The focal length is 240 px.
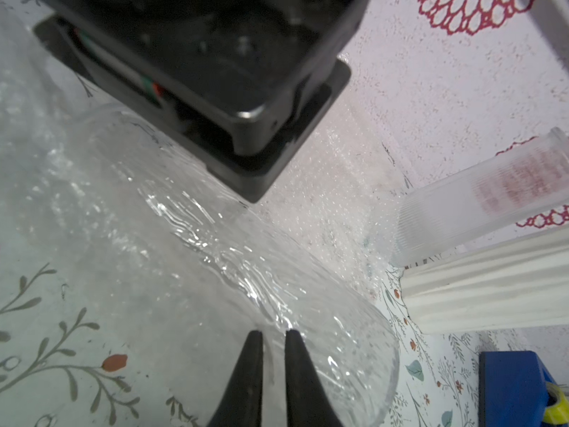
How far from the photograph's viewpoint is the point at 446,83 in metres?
0.465

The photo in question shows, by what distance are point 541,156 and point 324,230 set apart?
0.221 metres

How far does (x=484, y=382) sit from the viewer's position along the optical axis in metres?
0.358

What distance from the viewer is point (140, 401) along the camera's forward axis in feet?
0.419

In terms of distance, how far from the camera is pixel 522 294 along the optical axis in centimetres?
25.3

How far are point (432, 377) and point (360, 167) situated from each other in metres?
0.287

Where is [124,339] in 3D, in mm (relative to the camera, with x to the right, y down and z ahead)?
(-92, 68, 134)

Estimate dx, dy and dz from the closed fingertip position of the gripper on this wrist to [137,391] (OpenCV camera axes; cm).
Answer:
(-7.7, 4.2, 3.3)

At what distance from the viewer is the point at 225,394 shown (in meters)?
0.064

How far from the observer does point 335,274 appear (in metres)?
0.264

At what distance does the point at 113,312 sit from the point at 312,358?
0.143 meters

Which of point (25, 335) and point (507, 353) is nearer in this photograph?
point (25, 335)

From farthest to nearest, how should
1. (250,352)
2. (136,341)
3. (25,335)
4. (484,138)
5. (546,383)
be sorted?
(484,138), (546,383), (136,341), (25,335), (250,352)

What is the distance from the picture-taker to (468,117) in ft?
1.546

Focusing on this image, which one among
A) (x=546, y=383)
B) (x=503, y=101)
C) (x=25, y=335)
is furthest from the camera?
(x=503, y=101)

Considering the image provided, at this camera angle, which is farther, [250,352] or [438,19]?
[438,19]

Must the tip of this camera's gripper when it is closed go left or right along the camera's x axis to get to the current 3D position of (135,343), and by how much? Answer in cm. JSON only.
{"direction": "left", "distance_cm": 8.4}

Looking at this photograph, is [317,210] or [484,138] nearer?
[317,210]

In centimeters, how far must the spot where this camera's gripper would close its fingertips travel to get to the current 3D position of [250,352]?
1.9

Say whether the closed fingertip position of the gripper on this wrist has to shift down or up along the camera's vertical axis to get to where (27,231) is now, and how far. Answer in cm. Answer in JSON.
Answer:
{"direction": "up", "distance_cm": 4.0}

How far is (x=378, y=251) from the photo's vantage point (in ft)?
1.116

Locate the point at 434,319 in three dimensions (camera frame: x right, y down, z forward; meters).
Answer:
(0.185, 0.122, 0.306)

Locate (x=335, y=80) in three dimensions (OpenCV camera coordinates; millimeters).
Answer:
(19, -46, 89)

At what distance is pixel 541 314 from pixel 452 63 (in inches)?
16.01

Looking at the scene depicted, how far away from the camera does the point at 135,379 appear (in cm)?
13.0

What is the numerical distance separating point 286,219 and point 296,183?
0.054 metres

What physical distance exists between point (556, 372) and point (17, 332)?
3.122 ft
